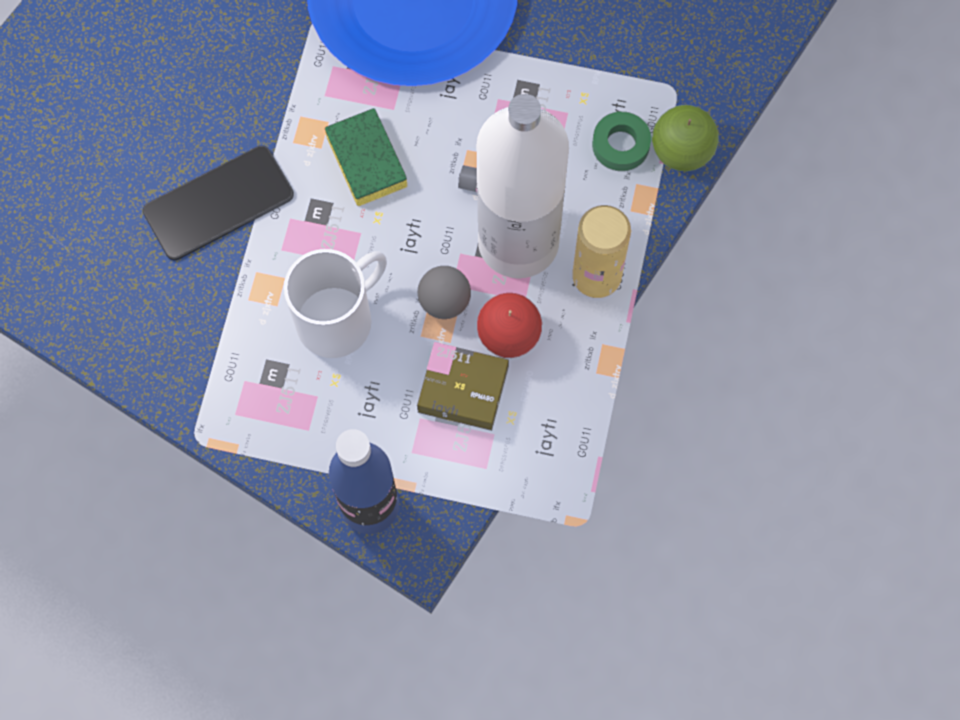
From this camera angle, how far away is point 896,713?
2.381m

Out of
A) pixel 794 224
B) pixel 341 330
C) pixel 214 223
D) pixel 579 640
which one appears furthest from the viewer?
pixel 794 224

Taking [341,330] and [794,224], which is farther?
[794,224]

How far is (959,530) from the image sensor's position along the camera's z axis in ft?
8.085

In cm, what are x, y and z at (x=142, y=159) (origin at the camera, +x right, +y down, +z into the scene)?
(-37.1, -22.1, 184.1)

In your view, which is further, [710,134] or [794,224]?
[794,224]

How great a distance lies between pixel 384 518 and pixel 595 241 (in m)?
0.347

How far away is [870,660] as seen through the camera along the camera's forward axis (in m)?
2.405

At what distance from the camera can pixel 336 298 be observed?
1.784 metres

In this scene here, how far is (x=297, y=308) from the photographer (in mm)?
1762

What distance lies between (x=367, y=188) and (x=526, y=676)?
896 millimetres

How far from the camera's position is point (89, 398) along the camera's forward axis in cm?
253.5

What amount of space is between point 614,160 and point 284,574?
0.931 meters

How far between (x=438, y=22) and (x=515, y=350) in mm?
415

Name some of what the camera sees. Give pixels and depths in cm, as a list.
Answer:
- sponge (366, 157): 181.2 cm
- can (601, 251): 166.2 cm

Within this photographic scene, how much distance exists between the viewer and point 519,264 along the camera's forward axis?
1756 mm

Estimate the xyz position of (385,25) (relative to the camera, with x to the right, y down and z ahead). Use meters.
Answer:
(-0.107, -0.377, 1.887)

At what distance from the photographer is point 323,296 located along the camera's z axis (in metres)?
1.785
